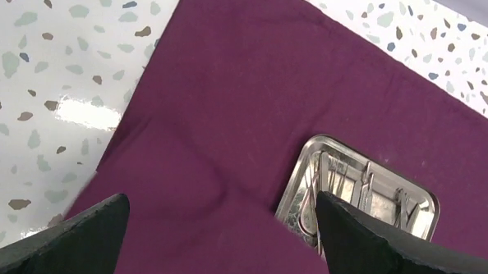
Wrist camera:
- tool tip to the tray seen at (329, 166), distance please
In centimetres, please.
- 30.6 cm
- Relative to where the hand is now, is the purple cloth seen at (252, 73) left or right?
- right
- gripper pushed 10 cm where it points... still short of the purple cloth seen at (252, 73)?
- yes
